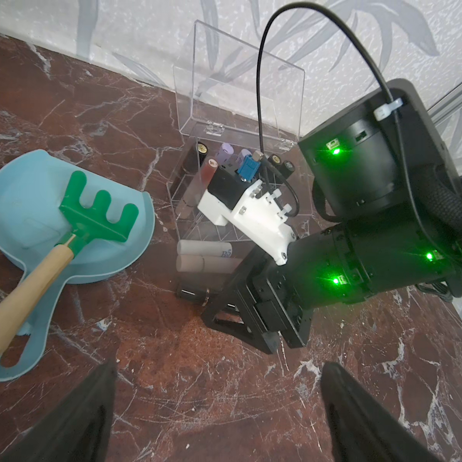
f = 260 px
Starting above the white tube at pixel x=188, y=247, does the gripper need to move right in the image to reach the blue dustpan? -> no
Is the blue dustpan farther from the right or left edge of the photo? -> right
